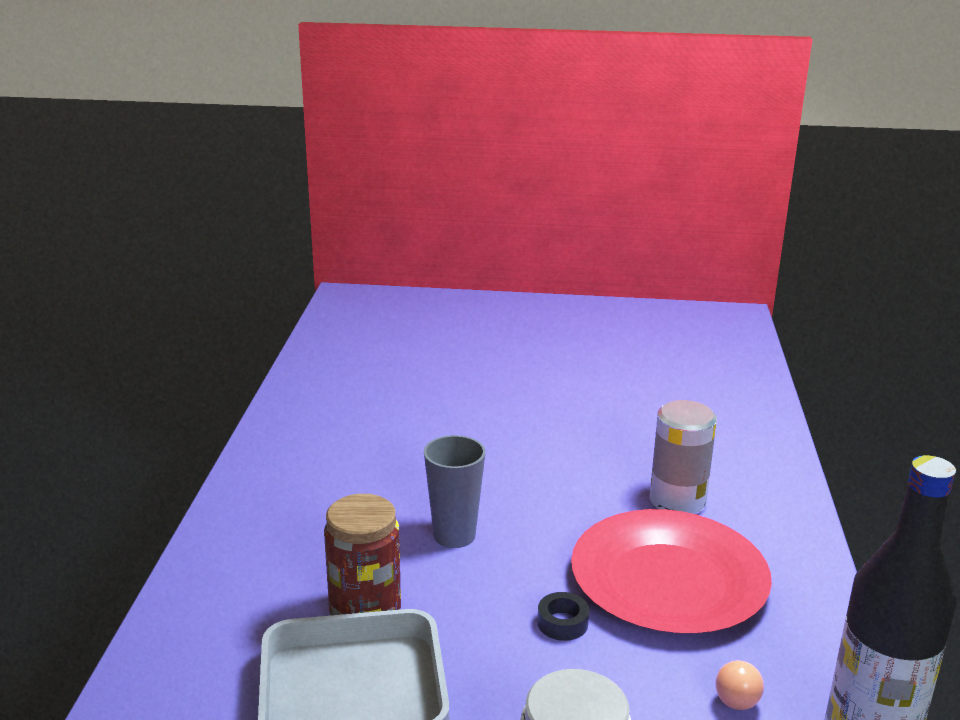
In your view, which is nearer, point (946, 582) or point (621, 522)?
point (946, 582)

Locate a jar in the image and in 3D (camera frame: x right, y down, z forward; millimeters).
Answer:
(362, 555), at (-111, 184, 1027)

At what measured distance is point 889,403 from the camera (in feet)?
9.269

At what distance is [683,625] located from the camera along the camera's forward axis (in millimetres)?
1067

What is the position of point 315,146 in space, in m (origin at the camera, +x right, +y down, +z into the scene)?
(-0.264, -0.343, 1.750)

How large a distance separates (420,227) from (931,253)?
2.599 meters

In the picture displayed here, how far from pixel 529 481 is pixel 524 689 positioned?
34.8 cm

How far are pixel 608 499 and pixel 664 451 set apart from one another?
0.338 feet

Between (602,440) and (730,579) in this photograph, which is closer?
(730,579)

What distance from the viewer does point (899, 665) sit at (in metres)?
0.836

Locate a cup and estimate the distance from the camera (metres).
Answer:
(454, 487), 1.153 metres

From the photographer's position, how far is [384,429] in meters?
1.424

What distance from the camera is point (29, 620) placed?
204.3 cm

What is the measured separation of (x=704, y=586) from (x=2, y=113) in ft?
16.810

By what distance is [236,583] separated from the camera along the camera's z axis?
44.89 inches

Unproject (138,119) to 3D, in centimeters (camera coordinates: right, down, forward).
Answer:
(-164.8, -116.1, 525.6)

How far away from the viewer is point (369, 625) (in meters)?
1.052

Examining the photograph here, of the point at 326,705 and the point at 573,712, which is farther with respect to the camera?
the point at 326,705

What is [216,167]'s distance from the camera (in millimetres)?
4581
